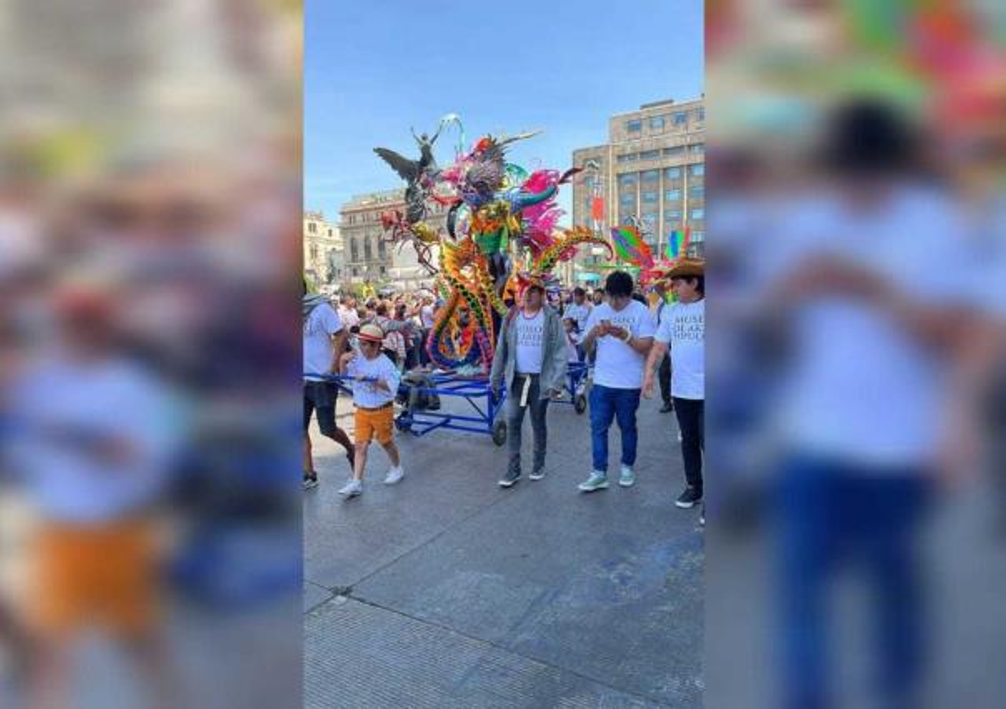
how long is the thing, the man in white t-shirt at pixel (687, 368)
1.63 metres.
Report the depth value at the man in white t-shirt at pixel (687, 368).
4.91 metres.
